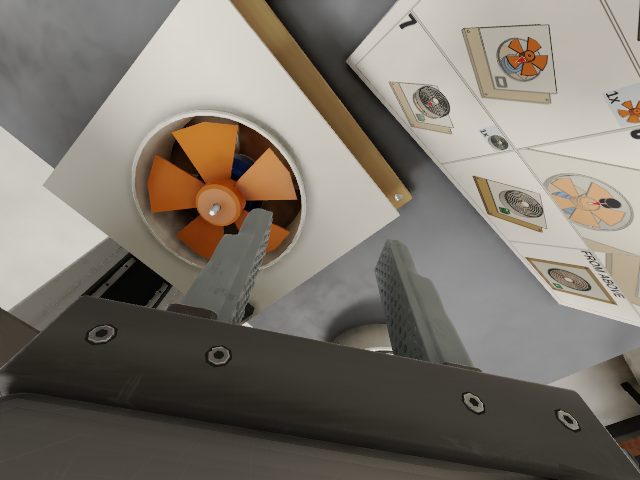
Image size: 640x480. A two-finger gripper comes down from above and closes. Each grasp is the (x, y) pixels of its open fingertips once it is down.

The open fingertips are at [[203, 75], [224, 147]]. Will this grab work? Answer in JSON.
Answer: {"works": true}

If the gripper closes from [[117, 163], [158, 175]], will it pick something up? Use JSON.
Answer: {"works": true}

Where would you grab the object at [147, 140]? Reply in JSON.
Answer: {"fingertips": [[135, 127], [165, 151]]}

